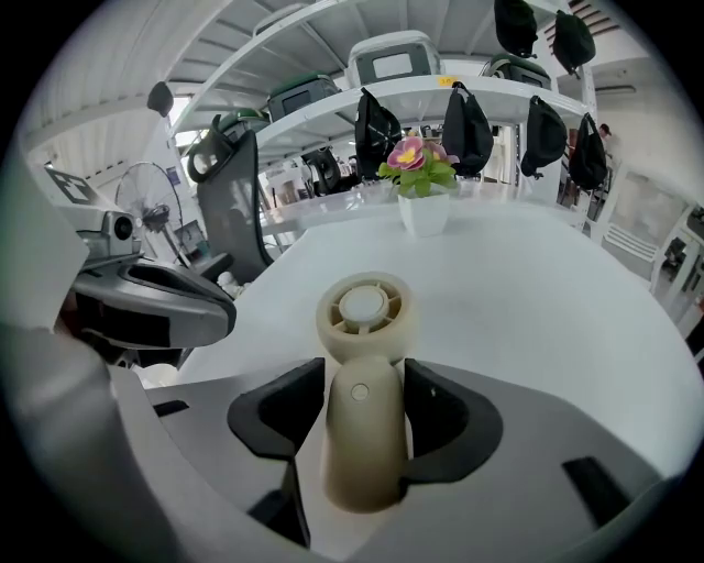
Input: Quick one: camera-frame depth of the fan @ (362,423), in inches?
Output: About 3 in
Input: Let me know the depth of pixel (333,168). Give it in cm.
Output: About 135 cm
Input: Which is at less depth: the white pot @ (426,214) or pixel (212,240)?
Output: The white pot @ (426,214)
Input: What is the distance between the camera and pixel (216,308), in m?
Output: About 0.08 m
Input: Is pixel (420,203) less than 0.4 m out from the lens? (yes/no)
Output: Yes
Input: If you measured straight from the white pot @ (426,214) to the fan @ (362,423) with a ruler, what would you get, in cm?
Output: About 26 cm
